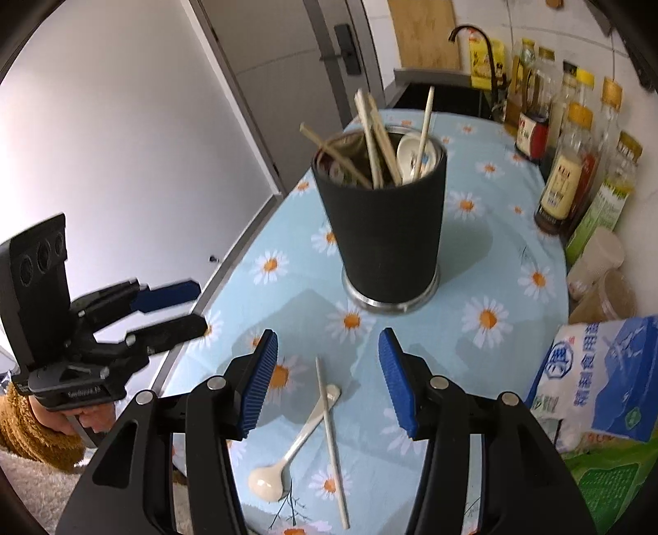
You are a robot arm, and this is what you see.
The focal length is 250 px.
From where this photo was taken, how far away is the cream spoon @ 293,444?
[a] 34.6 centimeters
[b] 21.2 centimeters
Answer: [b]
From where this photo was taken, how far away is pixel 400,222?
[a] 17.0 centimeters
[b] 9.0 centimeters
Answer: [a]
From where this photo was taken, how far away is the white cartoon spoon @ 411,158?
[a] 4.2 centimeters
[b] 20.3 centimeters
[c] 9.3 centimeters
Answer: [b]
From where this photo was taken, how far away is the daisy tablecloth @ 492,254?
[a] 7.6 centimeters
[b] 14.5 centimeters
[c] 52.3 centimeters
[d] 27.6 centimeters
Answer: [d]
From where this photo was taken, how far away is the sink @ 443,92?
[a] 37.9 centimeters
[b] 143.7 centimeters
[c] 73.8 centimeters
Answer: [c]
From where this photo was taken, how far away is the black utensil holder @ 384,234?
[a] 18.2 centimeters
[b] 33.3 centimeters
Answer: [a]
